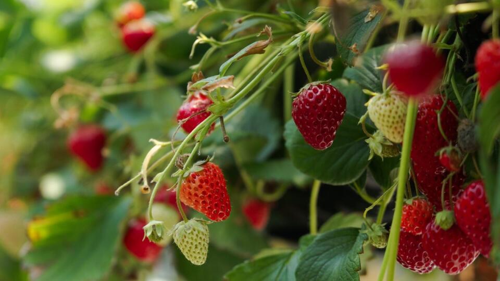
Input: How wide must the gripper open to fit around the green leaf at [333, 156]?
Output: Approximately 0.044 meters
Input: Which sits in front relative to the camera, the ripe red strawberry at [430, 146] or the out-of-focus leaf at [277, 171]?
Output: The ripe red strawberry
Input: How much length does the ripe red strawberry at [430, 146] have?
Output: Approximately 0.055 meters
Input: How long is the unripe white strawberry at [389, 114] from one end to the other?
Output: Approximately 0.025 meters
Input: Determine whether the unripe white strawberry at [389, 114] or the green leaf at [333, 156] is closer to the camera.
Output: The unripe white strawberry
